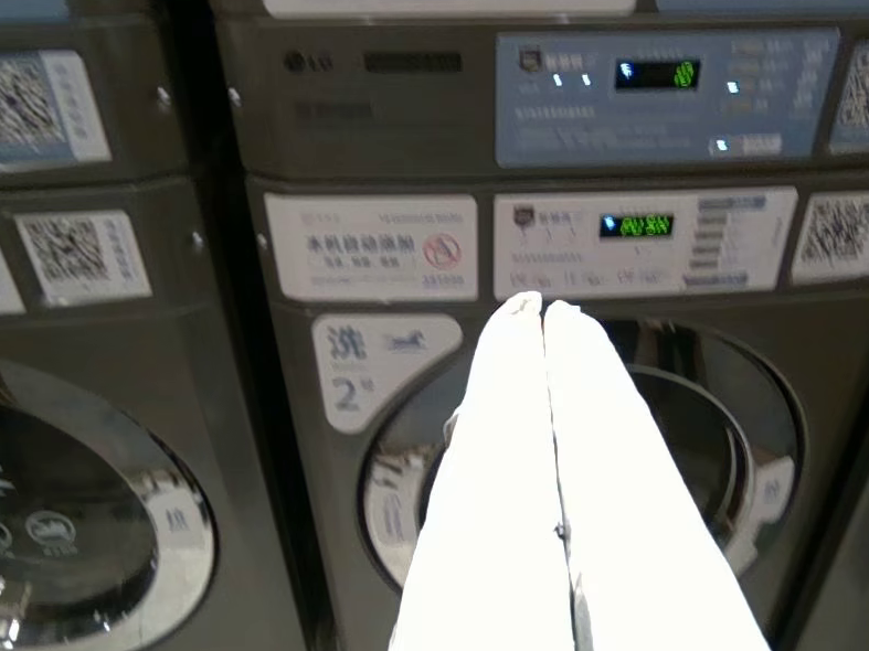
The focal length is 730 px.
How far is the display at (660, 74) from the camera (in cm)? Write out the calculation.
True span ≈ 6.8 cm
Opposite edges: (615, 76), (699, 74)
Span in the image = √((699 - 615)² + (76 - 74)²) = 84 px
Distance from the camera = focal length · true span / span in the image = 730 · 6.8 / 84 = 59.1 cm
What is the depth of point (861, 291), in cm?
72.1
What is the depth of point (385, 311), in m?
0.698
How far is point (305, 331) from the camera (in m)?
0.713
